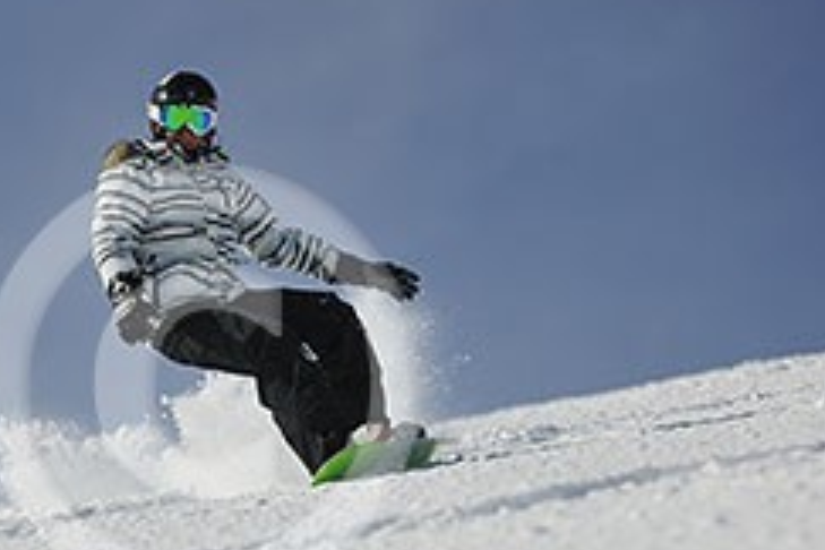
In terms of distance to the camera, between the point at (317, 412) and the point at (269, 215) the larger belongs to the point at (269, 215).
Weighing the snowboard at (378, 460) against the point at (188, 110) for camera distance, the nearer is the snowboard at (378, 460).
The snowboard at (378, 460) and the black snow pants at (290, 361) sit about 53 centimeters from each other.
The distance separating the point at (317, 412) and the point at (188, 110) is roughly 124 centimeters.
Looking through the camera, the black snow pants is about 495 centimeters away.
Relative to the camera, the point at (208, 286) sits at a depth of 520 centimeters.
